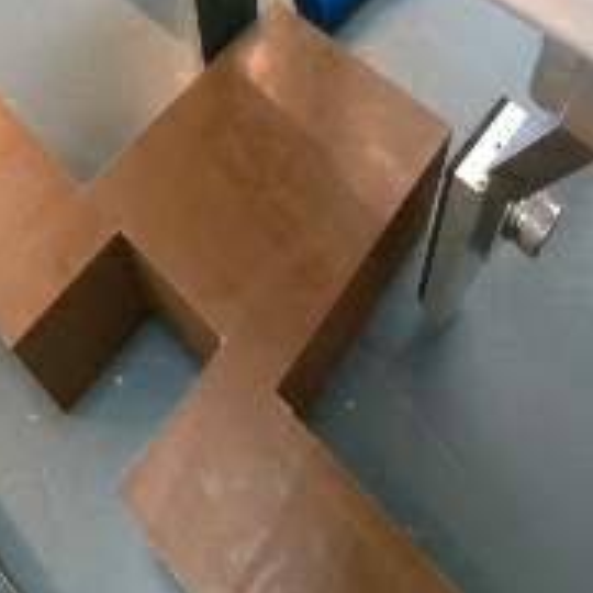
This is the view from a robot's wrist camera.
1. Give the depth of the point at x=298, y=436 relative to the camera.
4.0 inches
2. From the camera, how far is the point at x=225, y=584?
3.6 inches
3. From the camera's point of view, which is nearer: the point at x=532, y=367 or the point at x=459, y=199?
The point at x=459, y=199
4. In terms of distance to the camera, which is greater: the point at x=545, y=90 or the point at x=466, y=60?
The point at x=466, y=60
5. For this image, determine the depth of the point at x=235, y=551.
3.6 inches
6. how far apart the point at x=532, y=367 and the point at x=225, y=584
3.6 inches
